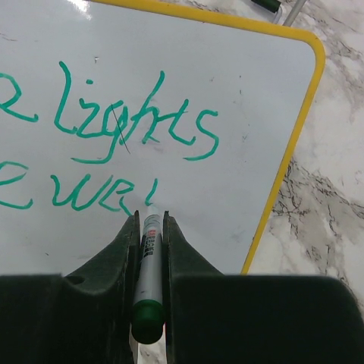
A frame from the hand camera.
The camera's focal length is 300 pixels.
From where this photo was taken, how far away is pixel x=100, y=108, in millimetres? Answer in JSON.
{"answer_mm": 172}

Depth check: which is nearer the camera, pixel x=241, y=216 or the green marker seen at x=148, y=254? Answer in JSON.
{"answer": "green marker seen at x=148, y=254"}

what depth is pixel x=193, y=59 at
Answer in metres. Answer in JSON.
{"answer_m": 0.172}

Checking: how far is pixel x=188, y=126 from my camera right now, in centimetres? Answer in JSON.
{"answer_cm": 18.9}

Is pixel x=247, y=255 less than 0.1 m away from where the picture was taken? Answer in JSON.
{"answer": false}

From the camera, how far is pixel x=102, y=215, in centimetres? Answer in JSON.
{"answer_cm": 20.5}

